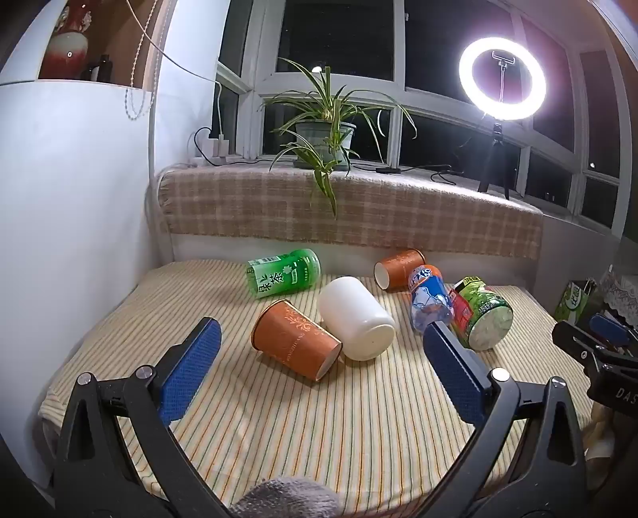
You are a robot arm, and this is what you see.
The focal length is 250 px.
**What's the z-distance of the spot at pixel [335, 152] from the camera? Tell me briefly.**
I'd say 15.1 in.

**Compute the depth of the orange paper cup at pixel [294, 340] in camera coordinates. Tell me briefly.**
It's about 9.3 in away.

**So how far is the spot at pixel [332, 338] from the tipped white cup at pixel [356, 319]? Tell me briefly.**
That's roughly 1.4 in.

